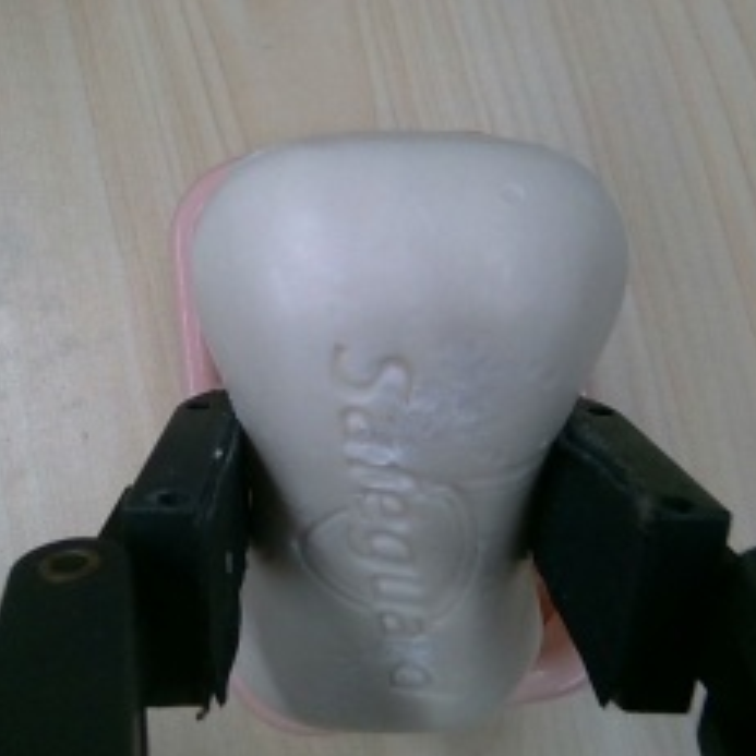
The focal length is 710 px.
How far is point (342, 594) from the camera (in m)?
0.09
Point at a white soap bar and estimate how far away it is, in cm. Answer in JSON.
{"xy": [410, 253], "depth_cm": 7.5}
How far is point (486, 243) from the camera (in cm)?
7.5
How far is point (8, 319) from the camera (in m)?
0.18
